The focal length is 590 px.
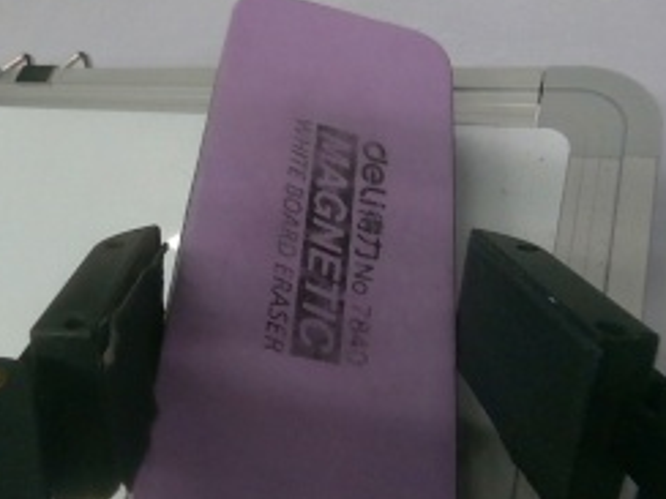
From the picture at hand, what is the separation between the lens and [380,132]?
11.5 cm

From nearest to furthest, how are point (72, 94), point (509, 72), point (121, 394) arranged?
point (121, 394) → point (509, 72) → point (72, 94)

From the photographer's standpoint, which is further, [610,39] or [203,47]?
[203,47]

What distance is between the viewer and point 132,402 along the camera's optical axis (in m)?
0.08

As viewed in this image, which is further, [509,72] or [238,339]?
[509,72]

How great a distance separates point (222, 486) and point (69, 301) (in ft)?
0.11

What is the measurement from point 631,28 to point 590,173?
5.5 centimetres

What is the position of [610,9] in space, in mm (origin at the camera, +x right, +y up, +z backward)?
(75, 66, -173)

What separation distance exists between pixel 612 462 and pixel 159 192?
0.14 metres

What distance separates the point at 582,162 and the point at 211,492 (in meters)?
0.11

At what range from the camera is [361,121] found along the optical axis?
11.5 cm

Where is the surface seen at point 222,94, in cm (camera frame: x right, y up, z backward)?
(-2.1, 3.0, -11.1)

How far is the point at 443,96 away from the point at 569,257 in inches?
1.70

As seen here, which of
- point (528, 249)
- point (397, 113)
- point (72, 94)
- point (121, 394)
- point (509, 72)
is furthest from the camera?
point (72, 94)

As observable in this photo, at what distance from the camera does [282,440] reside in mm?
85

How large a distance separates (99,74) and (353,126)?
0.13 m

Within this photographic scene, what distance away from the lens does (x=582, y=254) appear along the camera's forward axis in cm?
13.2

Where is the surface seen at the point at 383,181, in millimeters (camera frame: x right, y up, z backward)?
(9, 12, -108)

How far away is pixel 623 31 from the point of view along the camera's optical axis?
0.552 feet

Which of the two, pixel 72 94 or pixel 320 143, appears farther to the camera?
pixel 72 94

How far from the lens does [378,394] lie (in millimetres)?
91

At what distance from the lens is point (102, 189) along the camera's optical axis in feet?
0.59

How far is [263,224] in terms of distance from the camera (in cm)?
9.7
